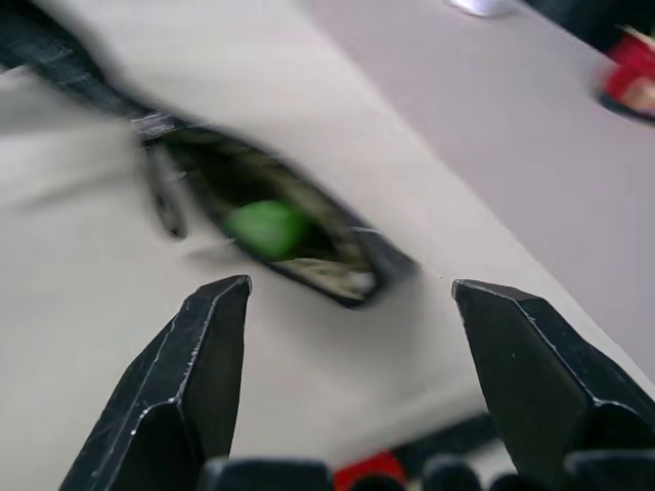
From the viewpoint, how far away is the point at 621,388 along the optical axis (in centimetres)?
6.0

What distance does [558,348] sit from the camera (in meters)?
0.065

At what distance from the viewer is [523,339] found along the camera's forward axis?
0.072 m

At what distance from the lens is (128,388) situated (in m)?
0.061

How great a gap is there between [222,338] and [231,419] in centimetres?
1.6

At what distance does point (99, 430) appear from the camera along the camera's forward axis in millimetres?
57

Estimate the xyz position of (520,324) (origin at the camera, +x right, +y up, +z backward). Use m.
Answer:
(0.036, -0.015, -0.074)

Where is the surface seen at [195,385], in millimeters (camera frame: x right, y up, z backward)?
(-20, -22, -62)

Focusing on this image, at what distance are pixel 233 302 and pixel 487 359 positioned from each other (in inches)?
2.20

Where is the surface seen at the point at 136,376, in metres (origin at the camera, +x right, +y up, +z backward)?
(-0.029, -0.021, -0.062)

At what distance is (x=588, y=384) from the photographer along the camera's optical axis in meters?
0.060

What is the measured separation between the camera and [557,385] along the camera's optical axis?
0.063 metres

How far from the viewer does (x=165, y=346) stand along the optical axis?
0.219 feet

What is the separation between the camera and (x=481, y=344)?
0.297 feet
